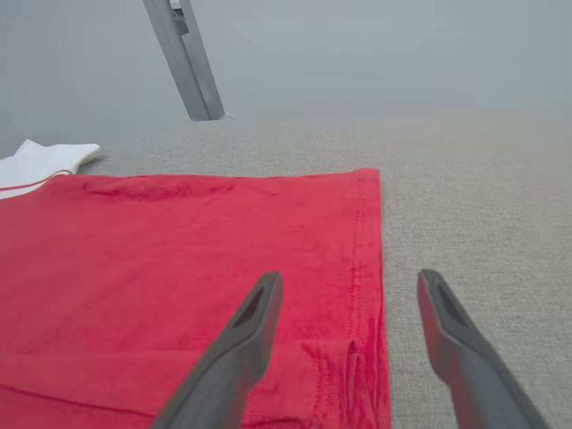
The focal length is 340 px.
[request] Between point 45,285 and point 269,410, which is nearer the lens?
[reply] point 269,410
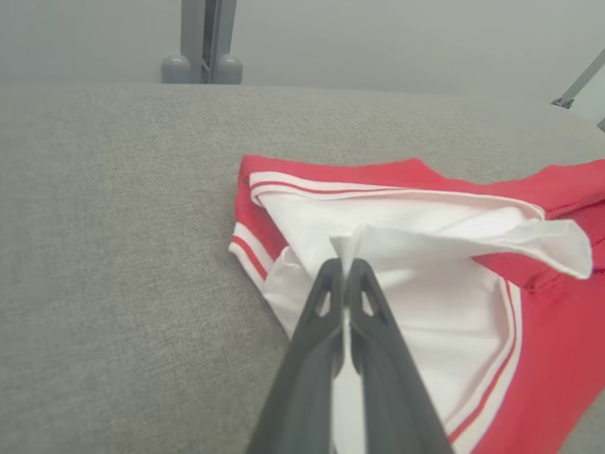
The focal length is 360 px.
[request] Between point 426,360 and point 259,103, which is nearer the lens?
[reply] point 426,360
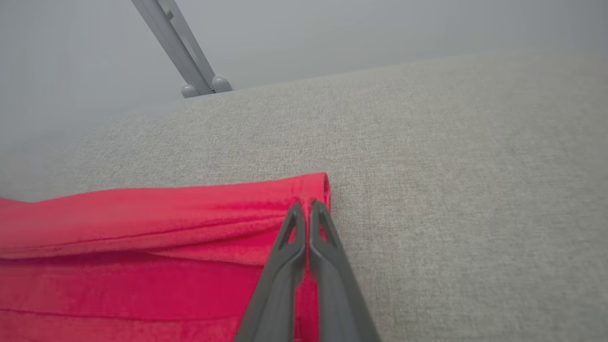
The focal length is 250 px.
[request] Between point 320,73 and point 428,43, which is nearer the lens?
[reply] point 428,43
